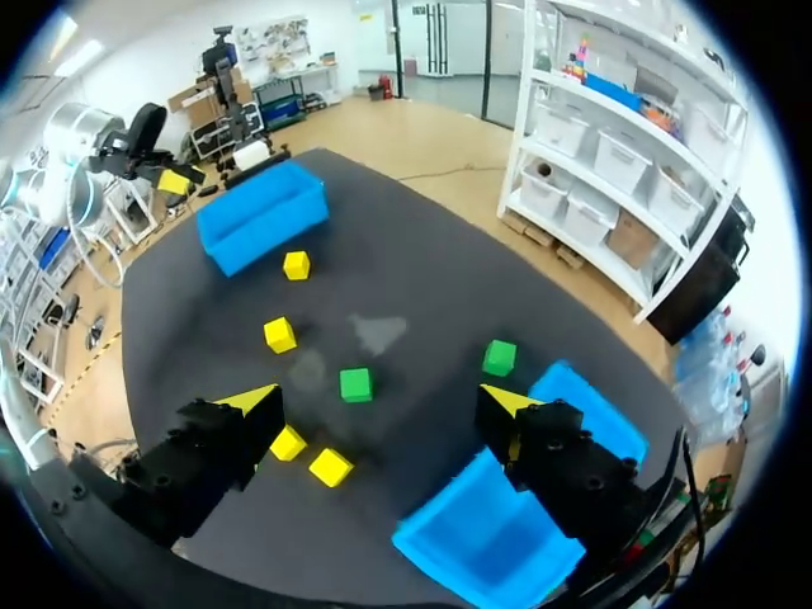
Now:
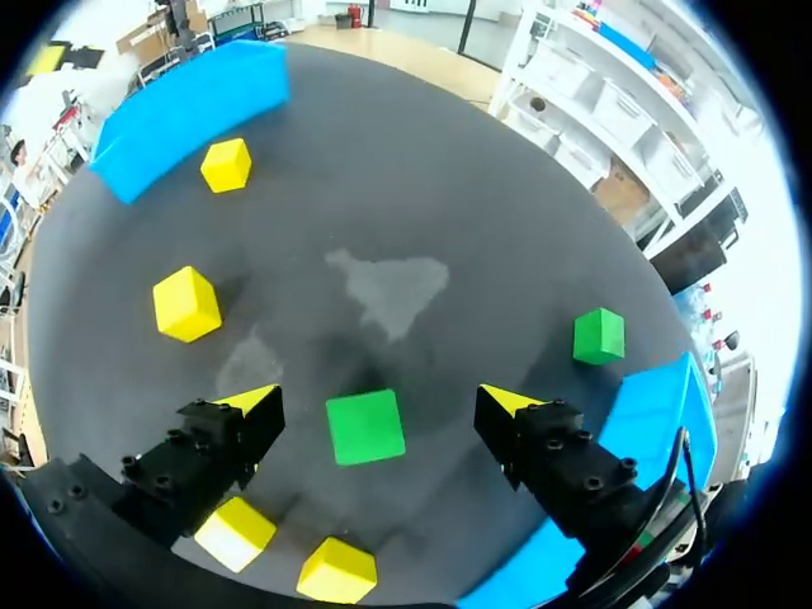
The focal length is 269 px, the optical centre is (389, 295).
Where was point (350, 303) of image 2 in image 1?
[357, 339]
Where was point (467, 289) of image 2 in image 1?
[415, 333]
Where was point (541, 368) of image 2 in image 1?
[455, 374]
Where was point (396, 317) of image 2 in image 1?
[378, 346]
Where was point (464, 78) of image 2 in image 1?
[487, 146]
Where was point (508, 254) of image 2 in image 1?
[443, 315]
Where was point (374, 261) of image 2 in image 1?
[371, 320]
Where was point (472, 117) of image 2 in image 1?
[443, 223]
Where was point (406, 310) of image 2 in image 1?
[383, 342]
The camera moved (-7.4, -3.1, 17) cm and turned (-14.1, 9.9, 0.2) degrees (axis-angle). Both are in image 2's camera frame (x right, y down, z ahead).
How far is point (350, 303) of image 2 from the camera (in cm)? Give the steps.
In image 1: (357, 339)
Lens distortion: small
Corrected for the turn = (357, 339) rotated by (14.1, -9.9, -0.2) degrees = (309, 273)
Parallax in x = 309 - 350 = -41 px
Pixels from centre = 309 - 389 = -80 px
Depth = (focal length * move right - pixels from centre * move ahead) / parallax = (269 * (-7.4) - (-80) * 17) / (-41) = (-1990.6 - (-1360)) / (-41) = -630.6 / (-41) = 15.4 cm
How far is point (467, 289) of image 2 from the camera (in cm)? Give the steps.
In image 1: (415, 333)
Lens distortion: small
Corrected for the turn = (415, 333) rotated by (14.1, -9.9, -0.2) degrees = (368, 266)
Parallax in x = 368 - 467 = -99 px
Pixels from centre = 368 - 389 = -21 px
Depth = (focal length * move right - pixels from centre * move ahead) / parallax = (269 * (-7.4) - (-21) * 17) / (-99) = (-1990.6 - (-357)) / (-99) = -1633.6 / (-99) = 16.5 cm
